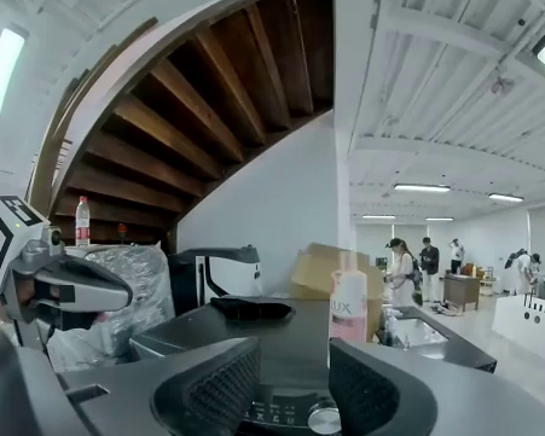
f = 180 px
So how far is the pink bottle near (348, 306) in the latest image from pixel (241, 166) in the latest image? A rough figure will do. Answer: 1.8m
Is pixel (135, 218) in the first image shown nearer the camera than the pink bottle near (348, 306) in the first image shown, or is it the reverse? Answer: The pink bottle near (348, 306) in the first image shown
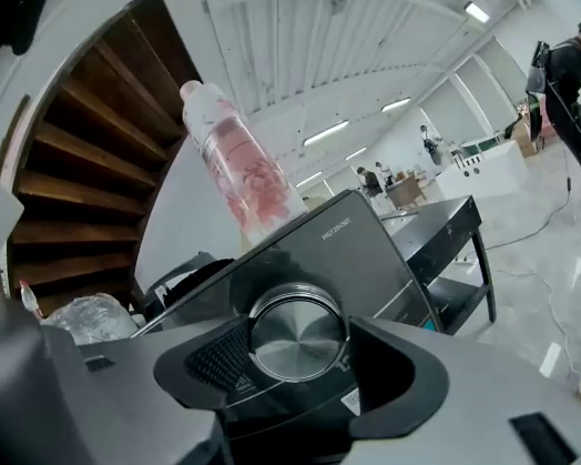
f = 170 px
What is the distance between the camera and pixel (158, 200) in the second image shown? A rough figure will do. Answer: 1.4m
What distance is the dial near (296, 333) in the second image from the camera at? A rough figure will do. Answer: 0.1m
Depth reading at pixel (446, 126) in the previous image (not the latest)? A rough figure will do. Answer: 1.6m
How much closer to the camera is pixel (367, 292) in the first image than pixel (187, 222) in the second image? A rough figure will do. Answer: 0.6m
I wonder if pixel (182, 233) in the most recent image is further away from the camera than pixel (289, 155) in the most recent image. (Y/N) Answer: N
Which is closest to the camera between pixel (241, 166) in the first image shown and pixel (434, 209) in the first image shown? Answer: Pixel (241, 166) in the first image shown
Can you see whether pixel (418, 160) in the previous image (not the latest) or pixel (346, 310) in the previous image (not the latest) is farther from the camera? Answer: Pixel (418, 160) in the previous image (not the latest)
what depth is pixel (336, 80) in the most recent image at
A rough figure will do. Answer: 2.1m
